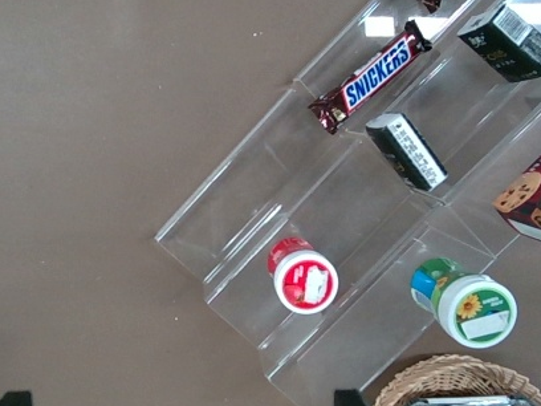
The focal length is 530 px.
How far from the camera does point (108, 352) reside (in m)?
0.603

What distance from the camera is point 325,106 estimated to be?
51.0 centimetres

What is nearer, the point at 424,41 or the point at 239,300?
the point at 424,41

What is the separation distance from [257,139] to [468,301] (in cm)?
27.9

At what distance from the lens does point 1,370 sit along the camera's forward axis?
0.595 metres

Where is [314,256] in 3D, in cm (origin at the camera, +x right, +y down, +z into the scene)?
(3.4, 4.2, 41.2)

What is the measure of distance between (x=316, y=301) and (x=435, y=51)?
31.6 centimetres

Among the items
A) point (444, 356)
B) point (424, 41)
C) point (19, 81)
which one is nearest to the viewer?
point (424, 41)

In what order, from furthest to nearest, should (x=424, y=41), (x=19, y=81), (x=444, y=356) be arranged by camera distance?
1. (x=444, y=356)
2. (x=19, y=81)
3. (x=424, y=41)

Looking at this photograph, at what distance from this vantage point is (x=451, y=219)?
0.585m

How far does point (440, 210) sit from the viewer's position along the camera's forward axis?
1.784 feet

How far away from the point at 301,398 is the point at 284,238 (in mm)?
186

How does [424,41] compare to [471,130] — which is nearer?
[424,41]

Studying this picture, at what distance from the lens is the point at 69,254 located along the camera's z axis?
583 mm

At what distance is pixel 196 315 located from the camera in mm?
606

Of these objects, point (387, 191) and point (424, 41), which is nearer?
point (424, 41)

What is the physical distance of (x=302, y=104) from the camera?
0.580 metres

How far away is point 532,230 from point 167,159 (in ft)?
1.170

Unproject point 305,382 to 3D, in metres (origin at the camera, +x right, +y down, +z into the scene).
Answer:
(0.037, 0.193, 0.566)

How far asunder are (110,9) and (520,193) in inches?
17.30

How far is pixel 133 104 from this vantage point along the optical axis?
0.567 m

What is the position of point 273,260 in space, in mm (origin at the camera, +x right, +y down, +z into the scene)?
(2, 50, 453)

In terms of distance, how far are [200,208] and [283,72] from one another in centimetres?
17.5
